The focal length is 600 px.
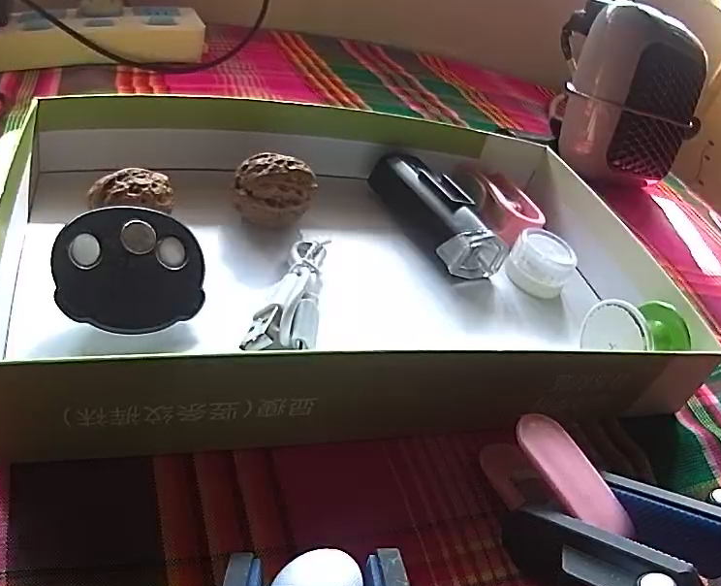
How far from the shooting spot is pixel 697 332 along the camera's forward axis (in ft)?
0.677

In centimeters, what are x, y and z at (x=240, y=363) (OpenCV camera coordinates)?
(-2.5, 1.4, 12.3)

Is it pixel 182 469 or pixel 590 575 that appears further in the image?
pixel 182 469

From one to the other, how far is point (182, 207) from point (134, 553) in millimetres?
140

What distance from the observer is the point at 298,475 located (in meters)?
0.144

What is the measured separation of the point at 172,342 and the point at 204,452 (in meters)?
0.039

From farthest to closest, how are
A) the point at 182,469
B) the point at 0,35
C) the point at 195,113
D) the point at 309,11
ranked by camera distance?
the point at 309,11
the point at 0,35
the point at 195,113
the point at 182,469

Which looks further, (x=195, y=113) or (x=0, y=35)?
(x=0, y=35)

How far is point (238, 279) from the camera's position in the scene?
0.196m

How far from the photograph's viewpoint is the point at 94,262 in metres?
0.158

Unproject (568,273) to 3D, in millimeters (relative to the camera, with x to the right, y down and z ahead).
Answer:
(86, -11, 239)

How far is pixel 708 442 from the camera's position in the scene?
0.668 feet

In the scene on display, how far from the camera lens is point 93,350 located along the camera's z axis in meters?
0.155

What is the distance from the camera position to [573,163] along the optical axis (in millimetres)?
384

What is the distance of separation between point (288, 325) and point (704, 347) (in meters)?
0.156

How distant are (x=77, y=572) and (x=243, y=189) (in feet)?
0.464

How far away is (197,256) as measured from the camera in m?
0.175

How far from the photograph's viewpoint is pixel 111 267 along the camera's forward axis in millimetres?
158

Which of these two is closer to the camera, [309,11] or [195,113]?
[195,113]

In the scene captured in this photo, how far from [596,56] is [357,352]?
314 mm

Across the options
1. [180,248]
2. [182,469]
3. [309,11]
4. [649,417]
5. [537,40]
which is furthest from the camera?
[537,40]

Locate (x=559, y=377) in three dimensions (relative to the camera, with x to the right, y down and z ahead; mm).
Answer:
(57, 23, 164)

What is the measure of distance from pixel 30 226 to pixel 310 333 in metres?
0.111
